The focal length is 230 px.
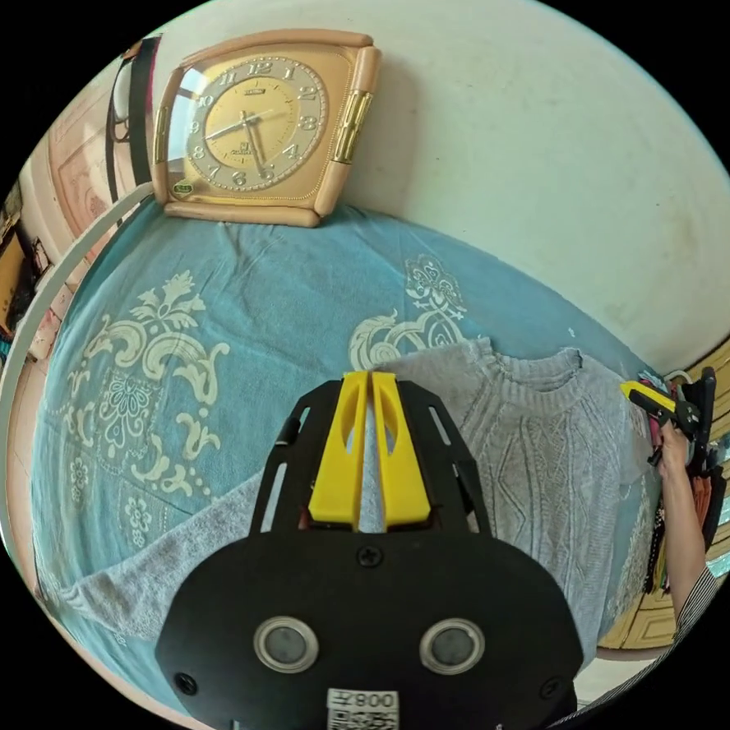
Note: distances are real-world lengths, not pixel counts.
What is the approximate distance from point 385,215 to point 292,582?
78.3 cm

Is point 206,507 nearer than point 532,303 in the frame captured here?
Yes

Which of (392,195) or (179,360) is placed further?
(392,195)

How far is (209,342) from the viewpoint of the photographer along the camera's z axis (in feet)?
1.14

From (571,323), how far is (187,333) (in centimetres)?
112.8

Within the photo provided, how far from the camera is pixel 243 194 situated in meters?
0.48

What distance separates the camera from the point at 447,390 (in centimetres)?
38.1

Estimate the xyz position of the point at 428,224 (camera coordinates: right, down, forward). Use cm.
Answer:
(20.1, -45.2, 65.2)

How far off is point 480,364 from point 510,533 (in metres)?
0.32

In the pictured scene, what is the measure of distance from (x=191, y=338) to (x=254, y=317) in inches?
4.86

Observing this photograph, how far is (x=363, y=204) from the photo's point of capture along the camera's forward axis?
2.040 feet

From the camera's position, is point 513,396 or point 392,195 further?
point 392,195

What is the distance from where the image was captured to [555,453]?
372mm

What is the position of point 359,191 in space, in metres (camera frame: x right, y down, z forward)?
(-0.018, -0.522, 0.589)

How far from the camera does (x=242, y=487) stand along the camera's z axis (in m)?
0.26

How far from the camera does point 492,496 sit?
1.022 ft

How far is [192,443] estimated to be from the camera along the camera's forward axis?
273mm

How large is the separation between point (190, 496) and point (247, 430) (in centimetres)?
13.5

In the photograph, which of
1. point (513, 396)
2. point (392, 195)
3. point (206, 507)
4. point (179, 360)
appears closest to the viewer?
point (206, 507)

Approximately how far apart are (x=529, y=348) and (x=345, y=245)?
52.3 centimetres

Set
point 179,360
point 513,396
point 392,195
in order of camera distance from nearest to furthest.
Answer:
1. point 179,360
2. point 513,396
3. point 392,195

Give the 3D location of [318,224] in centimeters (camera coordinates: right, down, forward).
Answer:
(-12.2, -36.9, 54.1)

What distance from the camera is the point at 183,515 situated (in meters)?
0.22
